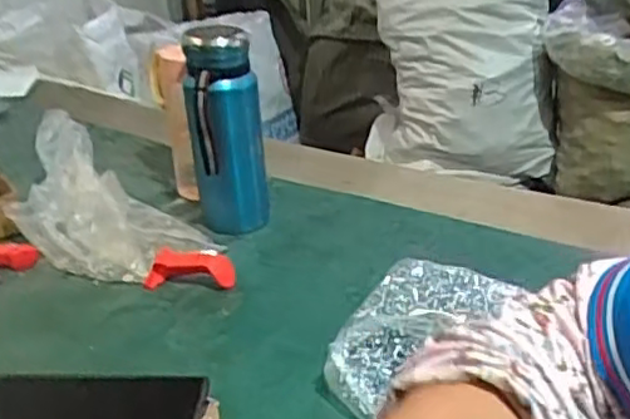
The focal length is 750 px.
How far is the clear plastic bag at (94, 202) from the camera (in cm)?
78.5
